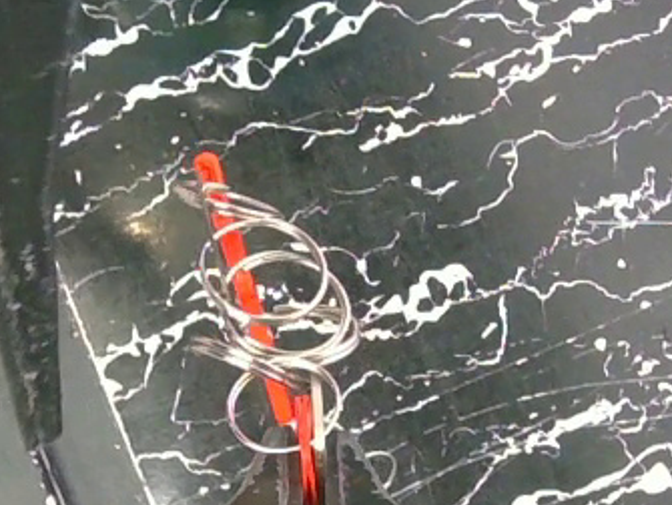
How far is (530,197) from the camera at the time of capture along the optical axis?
1.481ft

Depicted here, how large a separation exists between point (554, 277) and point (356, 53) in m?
0.17

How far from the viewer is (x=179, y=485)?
0.38 metres

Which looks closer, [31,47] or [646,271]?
[31,47]

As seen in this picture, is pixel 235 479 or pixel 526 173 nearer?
pixel 235 479

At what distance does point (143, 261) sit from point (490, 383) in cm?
19.5

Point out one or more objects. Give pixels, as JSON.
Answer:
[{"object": "keyring", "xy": [269, 331]}]

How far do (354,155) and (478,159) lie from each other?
7.1 cm

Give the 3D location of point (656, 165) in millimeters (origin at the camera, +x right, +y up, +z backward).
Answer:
(188, 50, -469)

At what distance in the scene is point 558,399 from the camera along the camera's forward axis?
1.393 ft

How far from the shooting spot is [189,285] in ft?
1.34

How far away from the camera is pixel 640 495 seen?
0.42m

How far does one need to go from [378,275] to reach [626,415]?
6.23 inches

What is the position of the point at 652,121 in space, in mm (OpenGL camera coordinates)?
(187, 76, -476)

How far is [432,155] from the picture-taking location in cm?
44.8

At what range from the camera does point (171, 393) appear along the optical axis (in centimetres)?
39.4

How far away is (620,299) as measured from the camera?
445 millimetres

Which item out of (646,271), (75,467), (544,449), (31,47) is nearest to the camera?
(31,47)
